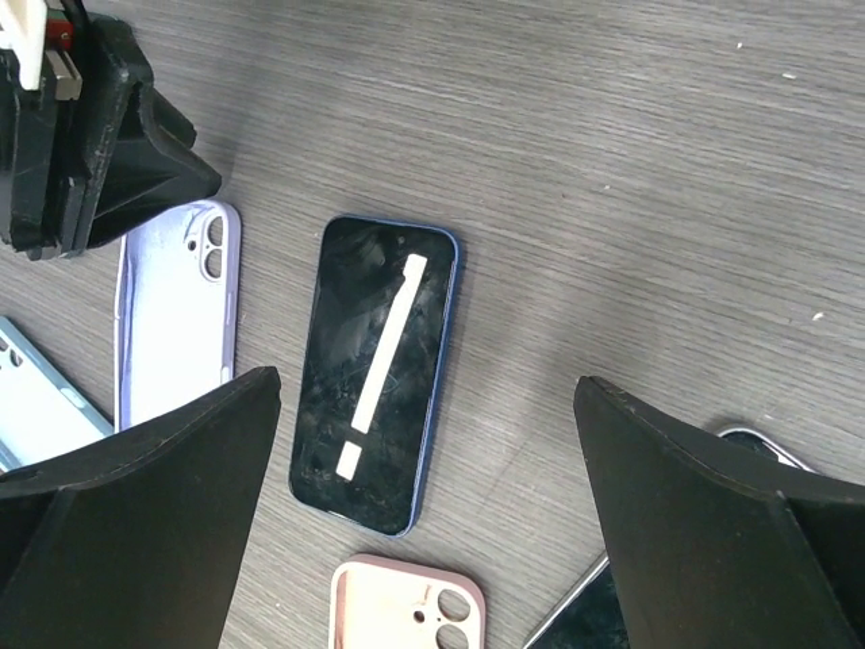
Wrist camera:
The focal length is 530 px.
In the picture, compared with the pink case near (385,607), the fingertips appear higher.
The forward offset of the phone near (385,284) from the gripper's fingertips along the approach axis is 9 centimetres.
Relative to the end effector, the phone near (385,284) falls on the left.
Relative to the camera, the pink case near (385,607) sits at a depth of 26 centimetres.
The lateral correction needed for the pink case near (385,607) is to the left.
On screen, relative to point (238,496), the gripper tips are higher.
